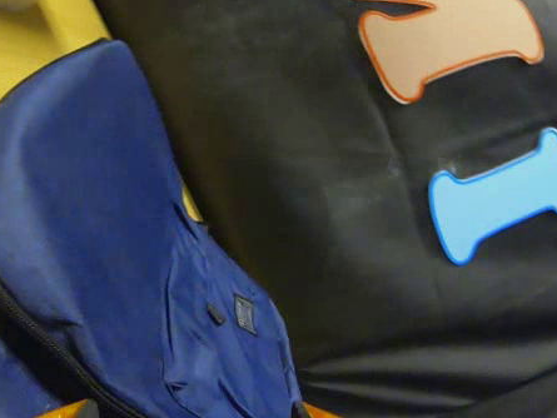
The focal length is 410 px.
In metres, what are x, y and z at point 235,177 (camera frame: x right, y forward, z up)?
(-0.061, 0.581, 0.053)

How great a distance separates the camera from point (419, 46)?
0.509 metres

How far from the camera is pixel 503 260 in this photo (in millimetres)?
610

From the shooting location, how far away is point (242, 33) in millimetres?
518

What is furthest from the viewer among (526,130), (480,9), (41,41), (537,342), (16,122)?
(537,342)

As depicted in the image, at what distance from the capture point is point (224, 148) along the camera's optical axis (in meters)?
0.569

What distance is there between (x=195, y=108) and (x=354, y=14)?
28.0 cm

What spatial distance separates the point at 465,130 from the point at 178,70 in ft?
1.426

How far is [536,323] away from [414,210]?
15.71 inches

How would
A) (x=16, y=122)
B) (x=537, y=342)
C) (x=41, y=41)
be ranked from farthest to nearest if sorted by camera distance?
(x=537, y=342) > (x=41, y=41) > (x=16, y=122)

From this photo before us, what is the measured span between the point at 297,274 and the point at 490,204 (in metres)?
0.341

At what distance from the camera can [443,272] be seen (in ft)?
2.015

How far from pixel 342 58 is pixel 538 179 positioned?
15.46 inches

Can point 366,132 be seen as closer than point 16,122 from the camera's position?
No

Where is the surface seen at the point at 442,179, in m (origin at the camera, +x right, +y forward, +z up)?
(0.252, 0.574, 0.053)

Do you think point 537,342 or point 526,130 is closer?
point 526,130

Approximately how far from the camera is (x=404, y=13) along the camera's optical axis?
0.490 metres

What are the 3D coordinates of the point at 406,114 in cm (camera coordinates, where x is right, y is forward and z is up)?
(18.8, 54.7, 15.5)

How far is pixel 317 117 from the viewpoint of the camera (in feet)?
1.809

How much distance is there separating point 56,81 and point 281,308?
1.801ft

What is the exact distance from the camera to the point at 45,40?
31.1 cm

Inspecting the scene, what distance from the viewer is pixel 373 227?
59.5 centimetres

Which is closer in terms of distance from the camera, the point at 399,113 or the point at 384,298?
the point at 399,113
